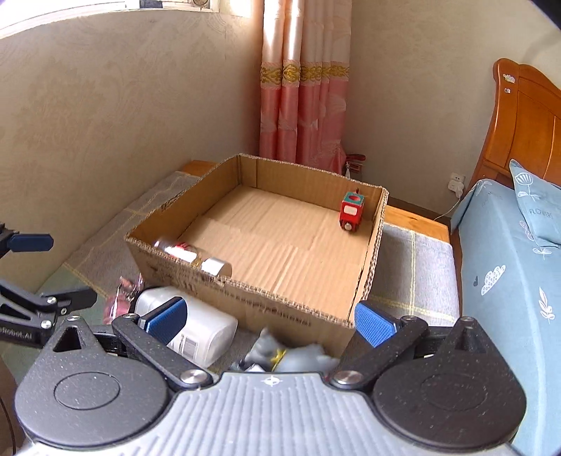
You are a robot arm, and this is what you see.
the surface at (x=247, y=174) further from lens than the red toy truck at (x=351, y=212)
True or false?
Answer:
true
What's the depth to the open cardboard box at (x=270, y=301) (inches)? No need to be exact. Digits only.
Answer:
8
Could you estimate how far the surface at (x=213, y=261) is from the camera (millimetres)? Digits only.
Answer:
276
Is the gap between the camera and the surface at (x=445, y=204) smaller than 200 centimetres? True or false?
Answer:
true
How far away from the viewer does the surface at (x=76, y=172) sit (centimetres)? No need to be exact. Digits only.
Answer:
31
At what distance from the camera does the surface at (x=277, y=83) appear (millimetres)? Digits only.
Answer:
629
